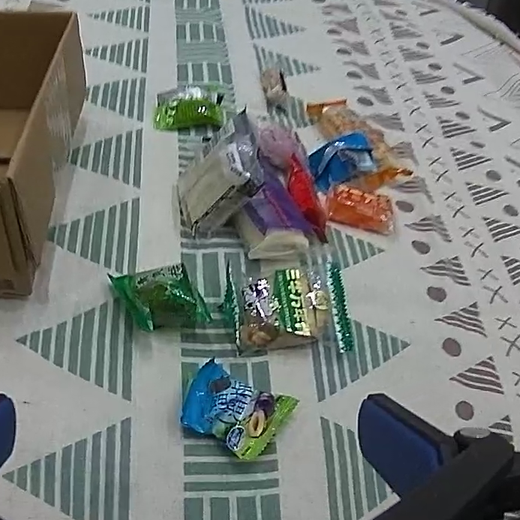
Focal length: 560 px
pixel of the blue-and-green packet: x=236, y=416
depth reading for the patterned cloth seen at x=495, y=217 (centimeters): 44.8
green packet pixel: x=161, y=296
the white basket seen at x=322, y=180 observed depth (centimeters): not visible
